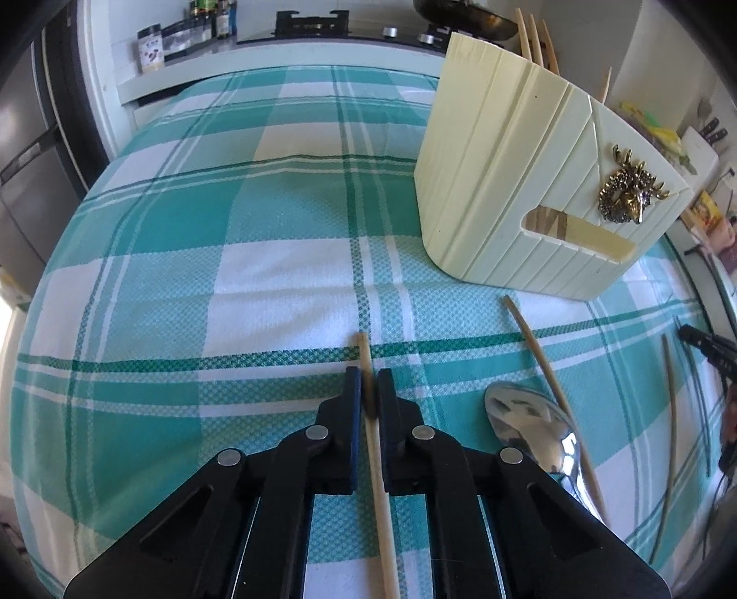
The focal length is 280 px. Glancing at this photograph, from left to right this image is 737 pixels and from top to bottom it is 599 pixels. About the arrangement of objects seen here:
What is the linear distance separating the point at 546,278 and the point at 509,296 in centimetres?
2.7

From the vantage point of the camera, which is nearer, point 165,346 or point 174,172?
point 165,346

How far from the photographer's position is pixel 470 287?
0.520ft

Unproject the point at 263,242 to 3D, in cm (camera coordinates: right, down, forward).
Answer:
(-6.1, -3.7, 15.8)

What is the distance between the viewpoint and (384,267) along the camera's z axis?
15.9cm

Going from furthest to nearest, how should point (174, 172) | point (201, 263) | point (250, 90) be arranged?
point (250, 90)
point (174, 172)
point (201, 263)

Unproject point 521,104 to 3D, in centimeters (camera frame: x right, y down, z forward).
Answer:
(5.7, -7.3, 7.3)

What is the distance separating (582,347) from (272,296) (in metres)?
0.196

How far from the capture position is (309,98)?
0.290 metres

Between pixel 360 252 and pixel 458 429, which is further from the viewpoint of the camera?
pixel 360 252

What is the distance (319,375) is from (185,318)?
0.077 m

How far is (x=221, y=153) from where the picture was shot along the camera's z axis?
0.207m

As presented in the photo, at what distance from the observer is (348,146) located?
22.5cm

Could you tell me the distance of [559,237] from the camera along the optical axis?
0.121 m

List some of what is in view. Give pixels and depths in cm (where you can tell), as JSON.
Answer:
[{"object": "shiny spoon", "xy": [539, 428], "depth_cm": 10.9}, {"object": "pale chopstick", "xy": [378, 460]}, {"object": "cream holder box", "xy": [529, 184], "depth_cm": 9.8}]

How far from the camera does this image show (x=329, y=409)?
8.6 centimetres

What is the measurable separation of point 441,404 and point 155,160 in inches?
12.77

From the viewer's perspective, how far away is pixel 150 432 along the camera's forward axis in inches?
3.75
